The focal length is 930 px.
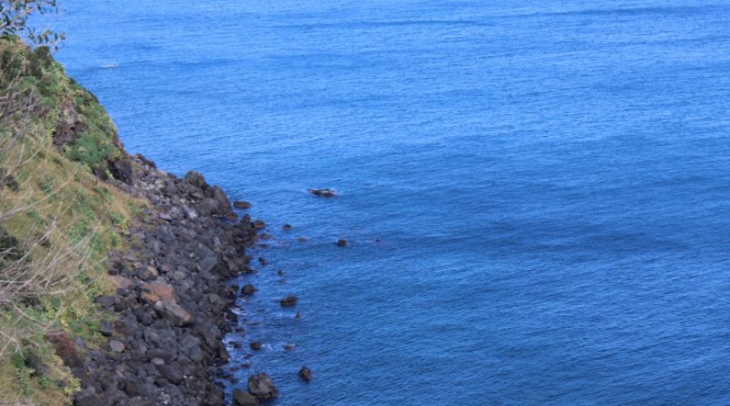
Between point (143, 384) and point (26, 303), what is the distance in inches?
305

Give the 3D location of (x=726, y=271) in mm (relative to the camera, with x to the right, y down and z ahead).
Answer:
(29905, 5655, 76939)

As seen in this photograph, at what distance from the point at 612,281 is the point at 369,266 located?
1988cm

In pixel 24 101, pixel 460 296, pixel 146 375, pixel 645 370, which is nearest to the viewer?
pixel 24 101

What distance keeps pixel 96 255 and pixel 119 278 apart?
2.05 m

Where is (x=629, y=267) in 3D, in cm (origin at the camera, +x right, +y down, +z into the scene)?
(2213, 542, 7789)

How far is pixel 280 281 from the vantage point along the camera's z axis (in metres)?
75.5

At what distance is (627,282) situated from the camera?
75.0 m

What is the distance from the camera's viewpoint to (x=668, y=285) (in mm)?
74445

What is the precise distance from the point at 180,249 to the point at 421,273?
65.6 feet

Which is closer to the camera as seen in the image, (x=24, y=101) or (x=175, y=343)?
(x=24, y=101)

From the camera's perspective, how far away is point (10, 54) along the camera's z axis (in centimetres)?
4439

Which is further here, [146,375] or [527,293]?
[527,293]

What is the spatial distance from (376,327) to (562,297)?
606 inches

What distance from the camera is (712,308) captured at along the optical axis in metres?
70.6

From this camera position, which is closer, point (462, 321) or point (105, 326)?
point (105, 326)

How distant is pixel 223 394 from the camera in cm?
5645

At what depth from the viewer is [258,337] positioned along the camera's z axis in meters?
65.9

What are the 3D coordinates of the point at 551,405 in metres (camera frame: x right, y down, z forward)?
(11.57, 12.57, 57.76)

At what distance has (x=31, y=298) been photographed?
48.3 m

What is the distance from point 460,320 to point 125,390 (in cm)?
2799

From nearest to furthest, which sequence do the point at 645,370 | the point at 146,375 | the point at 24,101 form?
the point at 24,101 < the point at 146,375 < the point at 645,370

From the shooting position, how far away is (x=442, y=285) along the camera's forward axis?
75034 millimetres
